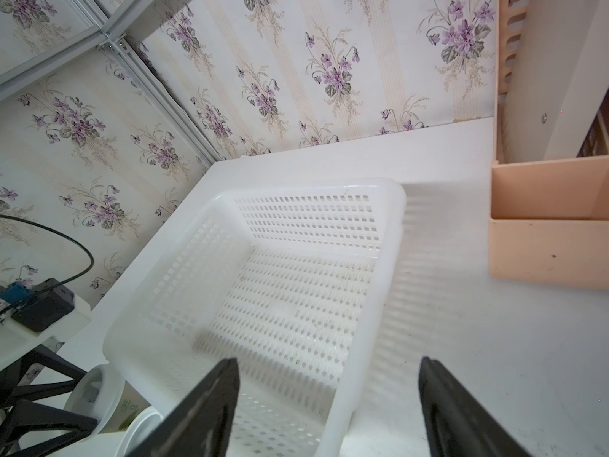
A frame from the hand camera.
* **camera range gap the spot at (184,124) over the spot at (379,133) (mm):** 260
